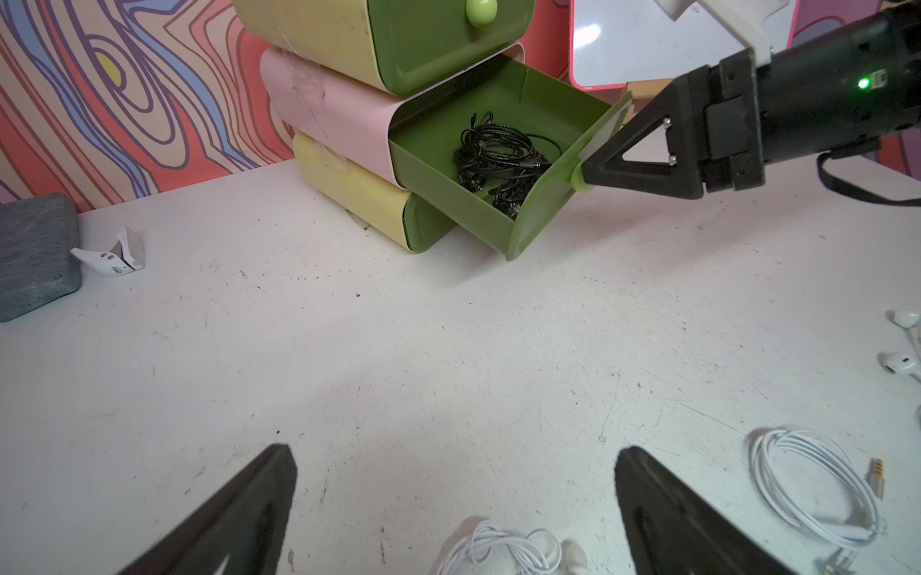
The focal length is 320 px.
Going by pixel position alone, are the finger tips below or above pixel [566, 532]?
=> In the picture, the finger tips are above pixel [566, 532].
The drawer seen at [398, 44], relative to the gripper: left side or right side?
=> In the photo, the drawer seen at [398, 44] is found to the left of the gripper.
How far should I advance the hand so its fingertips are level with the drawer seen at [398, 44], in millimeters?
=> Measured along the approach axis, the fingertips are short of the drawer seen at [398, 44] by 197mm.
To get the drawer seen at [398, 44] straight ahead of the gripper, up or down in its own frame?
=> In the gripper's own frame, the vertical direction toward the drawer seen at [398, 44] is up.
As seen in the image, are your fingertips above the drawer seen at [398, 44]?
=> No.
